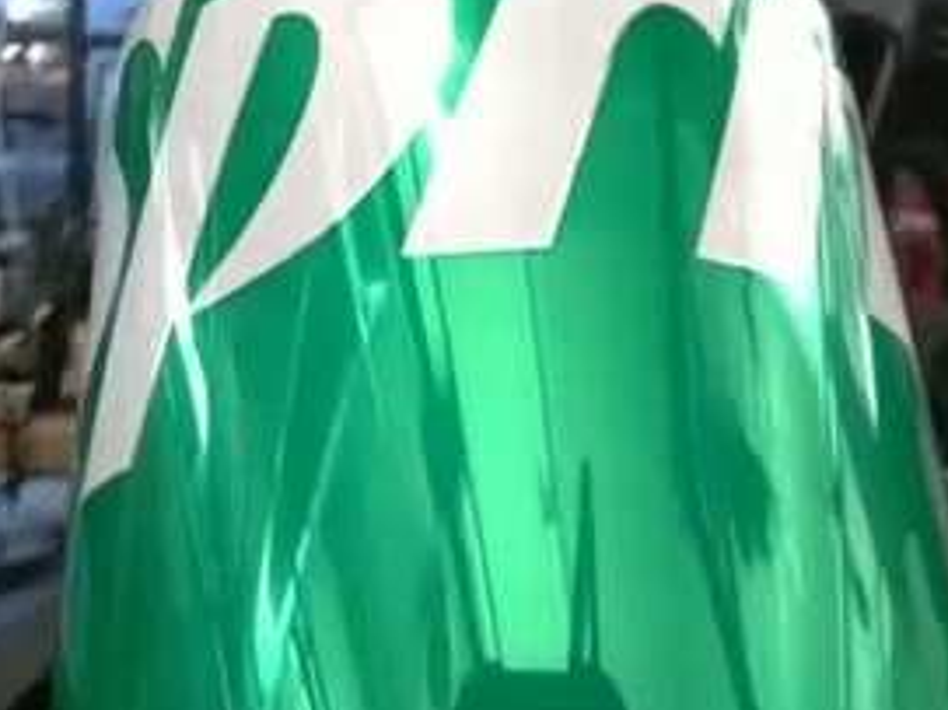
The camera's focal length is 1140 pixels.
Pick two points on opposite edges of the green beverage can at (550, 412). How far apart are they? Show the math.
True size ≈ 5.9 cm
Edge pixels: (85, 412), (921, 412)
Size in the image = 921 - 85 = 836 px
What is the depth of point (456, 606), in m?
0.066
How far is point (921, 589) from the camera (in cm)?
7.3
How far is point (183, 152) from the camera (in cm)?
8.3
